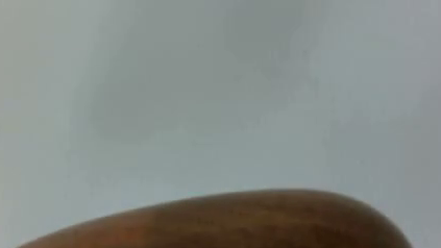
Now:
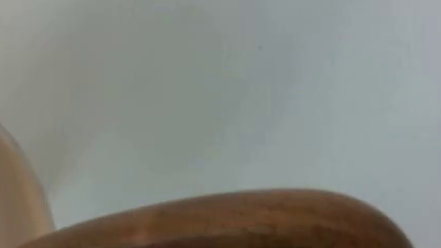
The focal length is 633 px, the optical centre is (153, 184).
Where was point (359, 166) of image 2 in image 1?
[197, 15]
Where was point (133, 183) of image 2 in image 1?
out of view
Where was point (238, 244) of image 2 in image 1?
on the gripper
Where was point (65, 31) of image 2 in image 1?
out of view
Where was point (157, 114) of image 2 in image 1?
out of view
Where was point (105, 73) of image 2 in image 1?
out of view
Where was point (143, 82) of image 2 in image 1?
out of view
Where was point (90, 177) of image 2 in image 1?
out of view
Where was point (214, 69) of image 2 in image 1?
out of view
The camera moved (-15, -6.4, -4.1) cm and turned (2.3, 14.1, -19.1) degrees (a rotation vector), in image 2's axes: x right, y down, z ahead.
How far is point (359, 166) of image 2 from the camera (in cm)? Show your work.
Match in image 1: (197, 15)
Lens distortion: small
Corrected for the turn = (197, 15) rotated by (-2.3, -14.1, 19.1) degrees = (92, 39)
Parallax in x = 92 − 359 = -267 px
Pixels from centre = 92 − 153 = -61 px
Depth = (focal length × move right − pixels from centre × move ahead) / parallax = (633 × (-15) − (-61) × (-4.1)) / (-267) = (-9495 − 250.1) / (-267) = -9745.1 / (-267) = 36.5 cm
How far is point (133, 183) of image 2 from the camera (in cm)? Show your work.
Match in image 1: out of view, so can't triangulate
Estimated depth ≈ 34.8 cm
